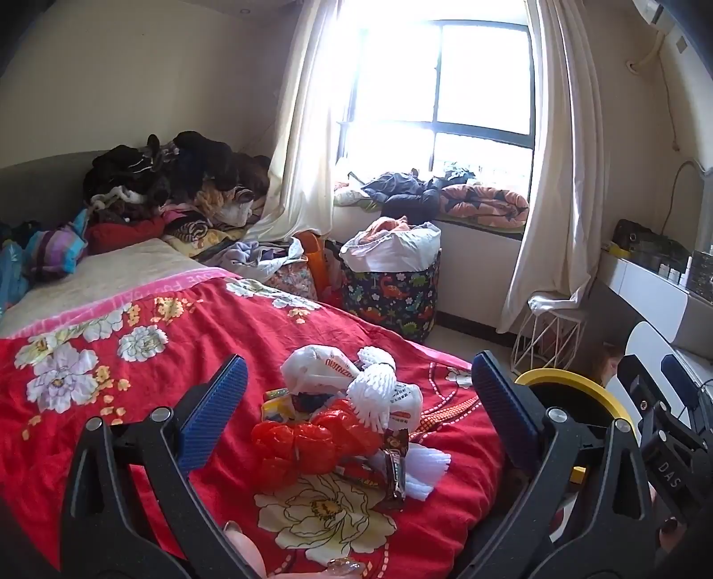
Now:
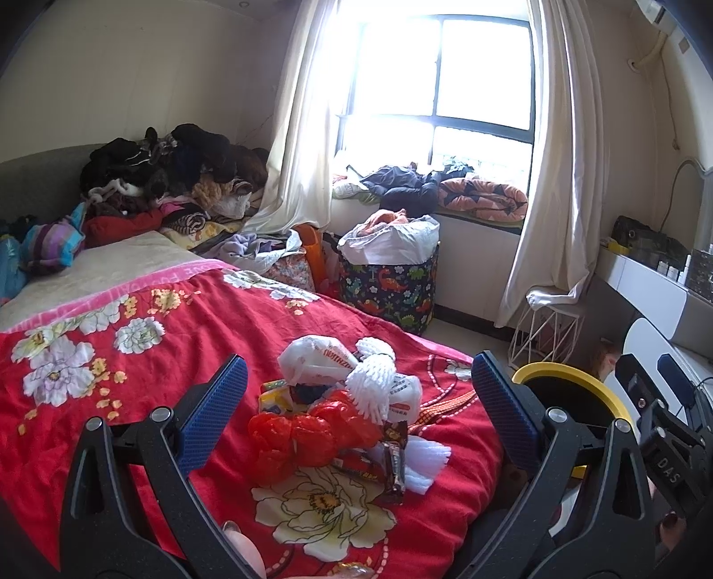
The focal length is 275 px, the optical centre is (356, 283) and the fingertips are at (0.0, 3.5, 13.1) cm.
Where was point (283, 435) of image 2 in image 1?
[286, 443]
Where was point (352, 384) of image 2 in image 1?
[353, 393]
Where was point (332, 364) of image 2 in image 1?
[334, 373]
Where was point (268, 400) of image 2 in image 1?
[271, 409]
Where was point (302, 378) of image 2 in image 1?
[304, 387]
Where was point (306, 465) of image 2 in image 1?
[308, 472]
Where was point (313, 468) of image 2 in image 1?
[315, 476]
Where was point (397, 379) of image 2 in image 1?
[398, 388]
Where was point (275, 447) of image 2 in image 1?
[278, 455]
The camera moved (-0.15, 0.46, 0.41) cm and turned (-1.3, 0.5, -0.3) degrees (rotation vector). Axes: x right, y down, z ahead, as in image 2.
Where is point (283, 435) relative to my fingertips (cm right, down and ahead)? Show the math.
Match in image 1: (286, 443)
Lens distortion: too large to triangulate
Depth ≈ 20.1 cm
Right of the camera ≈ -6.2 cm
Down from the camera ≈ 12.9 cm
Offset = (right, down, depth) - fingertips = (-6.2, 12.9, 20.1) - (0.0, 3.5, 13.1) = (-6.2, 9.4, 7.0) cm
Between the fingers? no
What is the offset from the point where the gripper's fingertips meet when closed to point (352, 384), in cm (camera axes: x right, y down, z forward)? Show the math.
Match in image 1: (353, 393)
Lens distortion: small
Without the rotation = (353, 393) rotated by (1.3, -0.5, 0.3) degrees = (350, 386)
Parallax in x = 350 - 352 = -2 px, too small to triangulate
Depth ≈ 23.7 cm
Right of the camera ≈ -0.3 cm
Down from the camera ≈ 9.1 cm
Offset = (right, down, depth) - fingertips = (-0.3, 9.1, 23.7) - (0.0, 3.5, 13.1) = (-0.3, 5.6, 10.6) cm
Between the fingers? no
